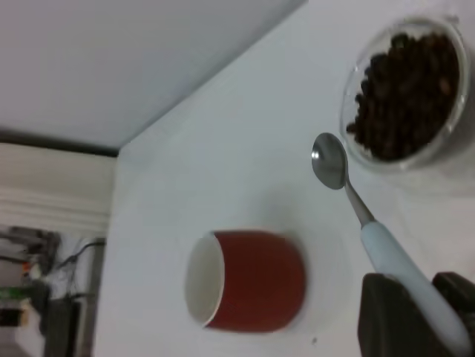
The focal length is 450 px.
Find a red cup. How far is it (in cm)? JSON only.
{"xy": [245, 286], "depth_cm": 36.9}
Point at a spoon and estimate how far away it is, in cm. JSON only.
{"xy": [334, 175], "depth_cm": 20.5}
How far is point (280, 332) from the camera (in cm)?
43.0
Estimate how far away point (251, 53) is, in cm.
55.6
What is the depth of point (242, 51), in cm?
59.7
